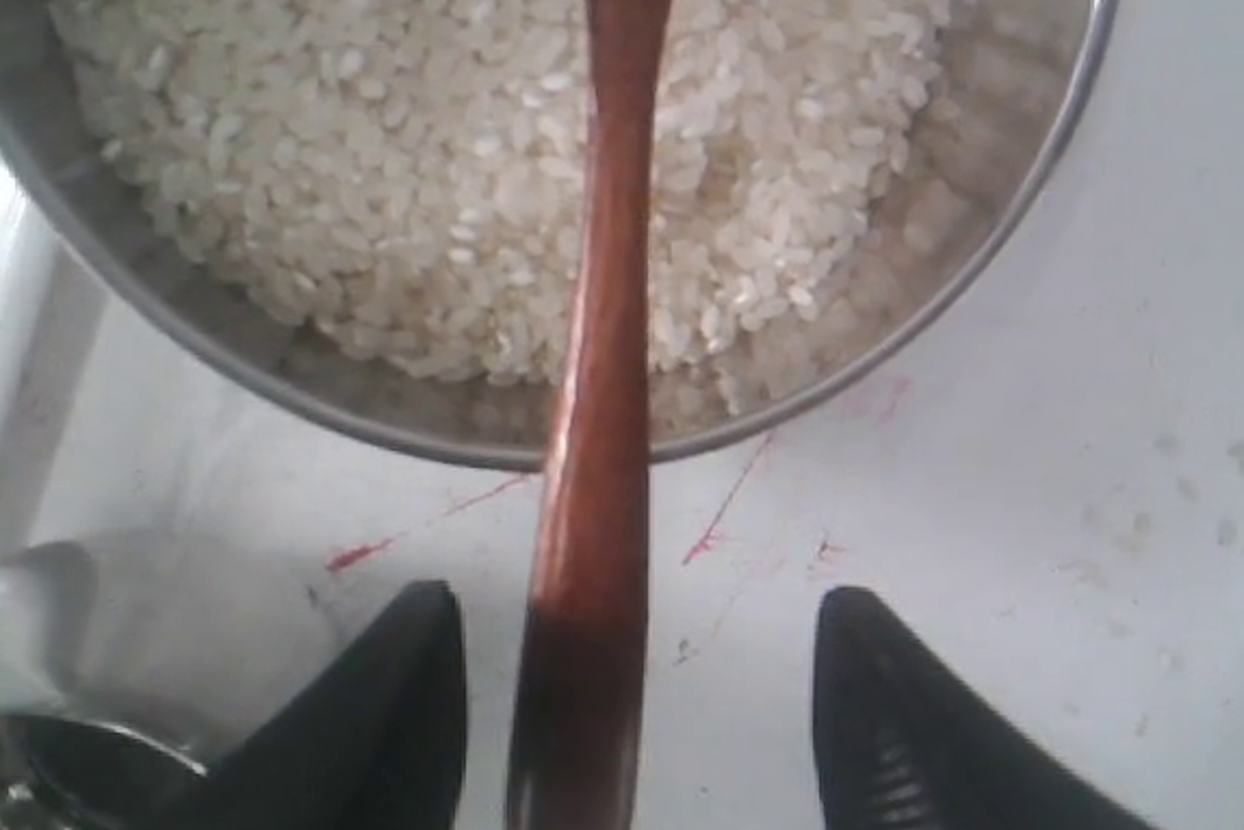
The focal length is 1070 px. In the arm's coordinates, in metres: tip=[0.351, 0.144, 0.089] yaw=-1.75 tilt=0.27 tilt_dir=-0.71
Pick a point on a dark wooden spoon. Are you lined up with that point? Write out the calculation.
Dark wooden spoon: pixel (573, 759)
Where the gripper would land: (636, 707)
Offset right in the image ≈ -0.007 m
Offset up in the image ≈ -0.005 m
Image right, in the arm's axes = (cos(yaw), sin(yaw)) = (cos(-1.75), sin(-1.75)) = (-0.178, -0.984)
Image up, in the arm's axes = (-sin(yaw), cos(yaw)) = (0.984, -0.178)
Move = offset right × image right + offset up × image up = -0.007 × (-0.178, -0.984) + (-0.005) × (0.984, -0.178) = (-0.004, 0.008) m
Target = tip + move = (0.351, 0.144) + (-0.004, 0.008) = (0.347, 0.152) m
Length of the move = √((-0.004)² + 0.008²) = 0.009 m
Lined up (within 0.02 m)? 0.009 < 0.02, so yes
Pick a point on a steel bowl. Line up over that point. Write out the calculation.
Steel bowl: pixel (1021, 48)
Where the gripper would land: (636, 707)
Offset right in the image ≈ 0.054 m
Offset up in the image ≈ 0.080 m
Image right, in the arm's axes = (cos(yaw), sin(yaw)) = (cos(-1.75), sin(-1.75)) = (-0.178, -0.984)
Image up, in the arm's axes = (-sin(yaw), cos(yaw)) = (0.984, -0.178)
Move = offset right × image right + offset up × image up = 0.054 × (-0.178, -0.984) + 0.080 × (0.984, -0.178) = (0.069, -0.067) m
Target = tip + move = (0.351, 0.144) + (0.069, -0.067) = (0.420, 0.077) m
Length of the move = √(0.069² + (-0.067)²) = 0.096 m
Lined up before moving (within 0.02 m)? 0.096 ≥ 0.02, so no
